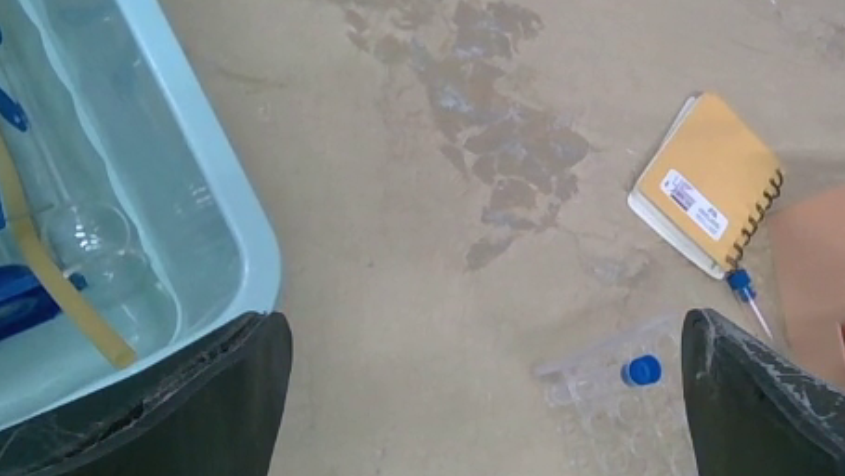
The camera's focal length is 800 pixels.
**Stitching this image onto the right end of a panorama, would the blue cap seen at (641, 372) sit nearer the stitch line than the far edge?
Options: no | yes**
no

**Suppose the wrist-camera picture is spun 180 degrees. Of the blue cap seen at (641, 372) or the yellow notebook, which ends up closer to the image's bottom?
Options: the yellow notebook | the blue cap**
the yellow notebook

